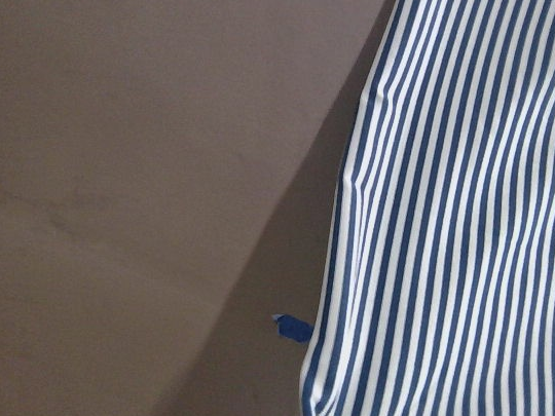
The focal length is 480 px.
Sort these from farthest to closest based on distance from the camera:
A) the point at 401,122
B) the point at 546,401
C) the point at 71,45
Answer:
the point at 546,401, the point at 401,122, the point at 71,45

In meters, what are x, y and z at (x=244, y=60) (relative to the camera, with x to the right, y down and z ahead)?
(-0.015, -0.068, 0.219)

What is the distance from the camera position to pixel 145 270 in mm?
221

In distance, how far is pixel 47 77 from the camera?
212mm

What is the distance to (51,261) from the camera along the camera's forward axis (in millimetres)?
217

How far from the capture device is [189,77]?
0.217m

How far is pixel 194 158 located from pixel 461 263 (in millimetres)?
142

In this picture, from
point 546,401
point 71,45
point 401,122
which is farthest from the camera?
point 546,401

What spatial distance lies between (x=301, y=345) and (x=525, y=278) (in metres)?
0.127

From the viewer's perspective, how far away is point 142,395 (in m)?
0.225

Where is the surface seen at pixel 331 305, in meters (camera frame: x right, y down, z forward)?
(0.022, 0.040, 0.196)

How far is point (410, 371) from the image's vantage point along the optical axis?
228 mm

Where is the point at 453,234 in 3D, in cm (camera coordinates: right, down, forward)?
(8.9, 1.3, 24.0)

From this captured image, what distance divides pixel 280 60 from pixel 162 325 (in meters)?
0.135

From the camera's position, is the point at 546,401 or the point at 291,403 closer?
the point at 291,403

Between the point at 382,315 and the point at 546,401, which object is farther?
the point at 546,401

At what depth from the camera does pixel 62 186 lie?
0.216m

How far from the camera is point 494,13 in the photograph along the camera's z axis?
0.245m

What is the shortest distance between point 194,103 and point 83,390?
5.58 inches

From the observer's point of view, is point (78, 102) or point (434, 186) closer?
point (78, 102)

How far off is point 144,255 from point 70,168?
51 mm

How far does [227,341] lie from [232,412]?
0.114 feet

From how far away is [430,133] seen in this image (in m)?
0.236
